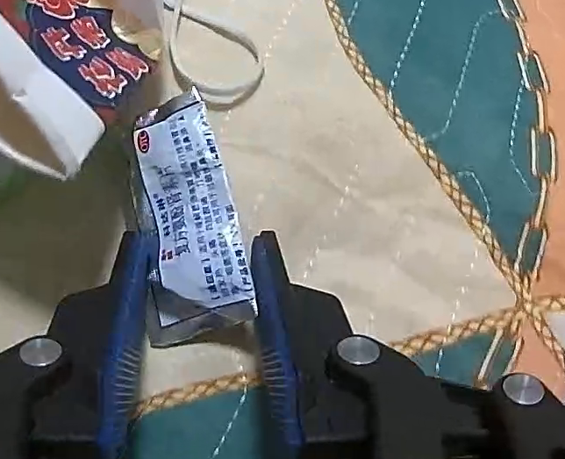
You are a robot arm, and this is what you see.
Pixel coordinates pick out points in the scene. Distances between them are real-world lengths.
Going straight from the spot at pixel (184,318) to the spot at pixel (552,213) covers 10 centimeters.
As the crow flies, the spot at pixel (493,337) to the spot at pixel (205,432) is 7 centimeters.
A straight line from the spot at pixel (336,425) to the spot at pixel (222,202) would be 6 centimeters long.
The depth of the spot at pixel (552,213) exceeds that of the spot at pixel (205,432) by 2 centimeters.
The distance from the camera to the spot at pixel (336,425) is 7 centimeters.
